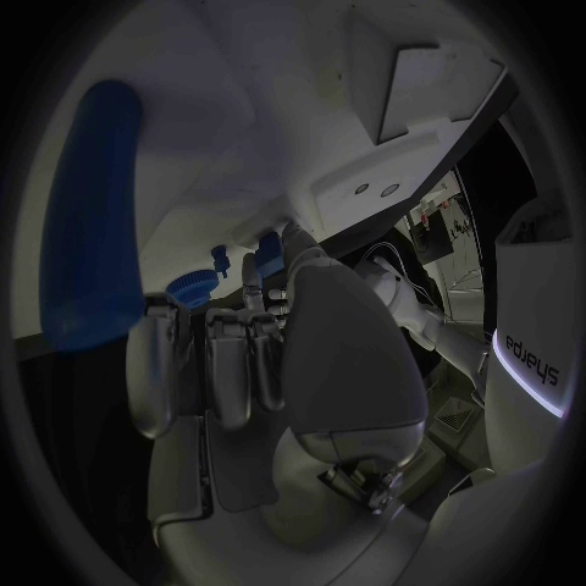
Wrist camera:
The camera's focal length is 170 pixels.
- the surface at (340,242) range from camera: 13.8 in
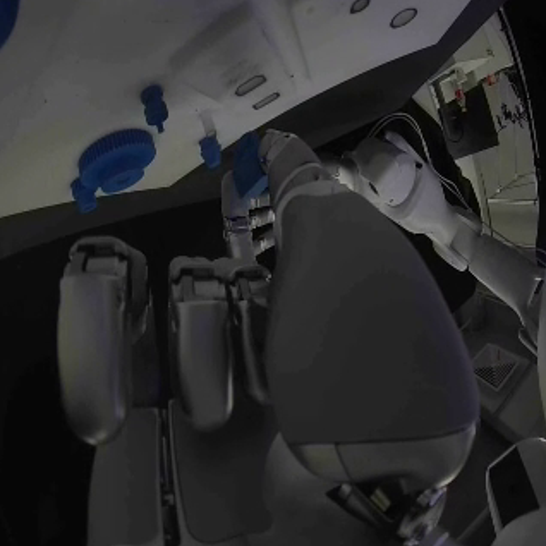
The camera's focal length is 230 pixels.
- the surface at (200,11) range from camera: 2.8 in
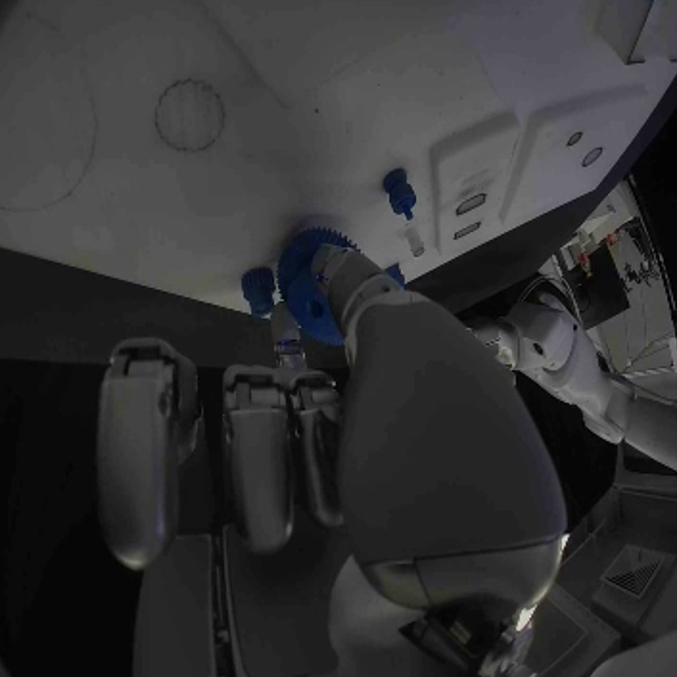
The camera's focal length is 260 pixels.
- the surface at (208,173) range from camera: 3.4 in
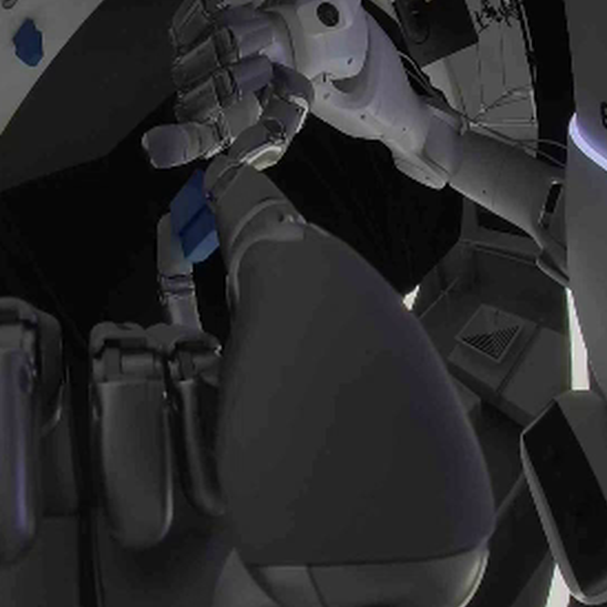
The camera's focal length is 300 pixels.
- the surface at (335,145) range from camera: 45.7 in
